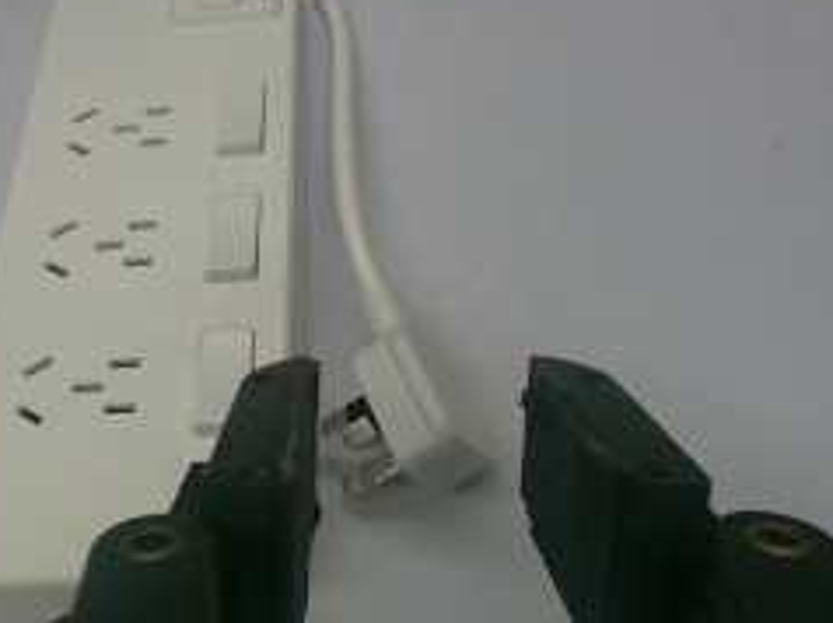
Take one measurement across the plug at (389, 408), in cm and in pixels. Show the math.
Real size ≈ 3.5 cm
Edges: (361, 352), (427, 484)
Apparent size = √((427 - 361)² + (484 - 352)²) = 148 px
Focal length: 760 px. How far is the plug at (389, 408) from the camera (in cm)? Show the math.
Distance = focal length · real size / apparent size = 760 · 3.5 / 148 = 18.0 cm
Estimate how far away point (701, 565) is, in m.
0.07
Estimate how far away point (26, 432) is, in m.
0.19
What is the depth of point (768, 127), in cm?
24.3
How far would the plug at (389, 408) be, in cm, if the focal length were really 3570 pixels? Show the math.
Distance = focal length · real size / apparent size = 3570 · 3.5 / 148 = 84.4 cm
